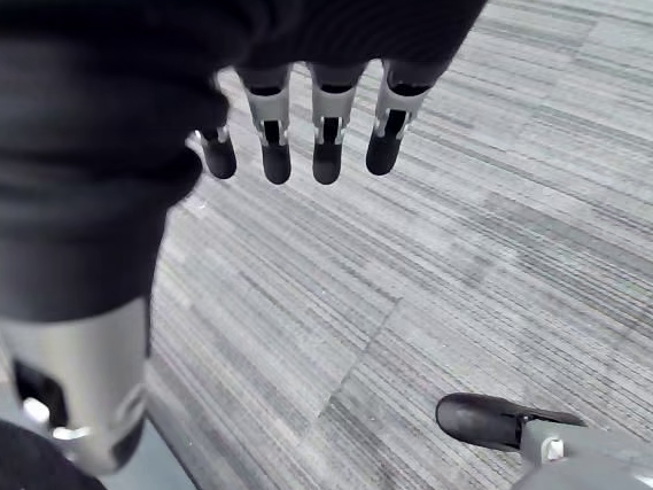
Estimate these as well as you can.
**Question:** Which of the two, the spot at (605,451) or the spot at (117,436), is further from the camera?
**Answer:** spot at (605,451)

**Question:** Where along the depth axis is the spot at (135,379), counting from the camera (cm)?
**Answer:** 8

**Question:** Estimate depth: the spot at (626,145). Give it in cm.
**Answer:** 56

**Question:** How far is the spot at (606,366) from where the picture was taken (cm)?
**Answer:** 47

**Question:** the depth at the spot at (598,15) (cm)?
**Answer:** 65

